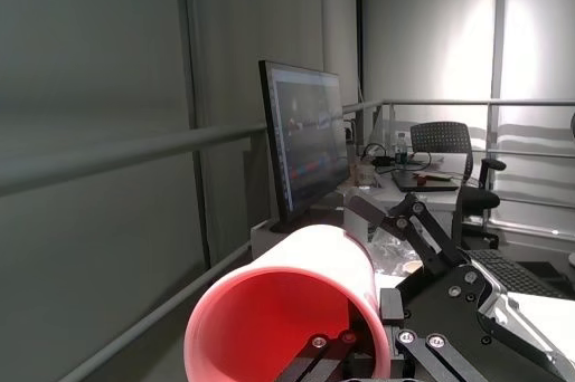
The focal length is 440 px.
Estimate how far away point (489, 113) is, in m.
3.004
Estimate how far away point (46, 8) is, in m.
0.808
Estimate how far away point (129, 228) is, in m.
1.033
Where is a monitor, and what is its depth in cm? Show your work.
Pixel: (301, 97)
Opposite edges: (298, 67), (315, 201)
Apparent size = sqrt((315 - 298)^2 + (201 - 67)^2) = 135 px
True size ≈ 36.9 cm
Distance = focal length * true size / apparent size = 440 * 36.9 / 135 = 120.3 cm
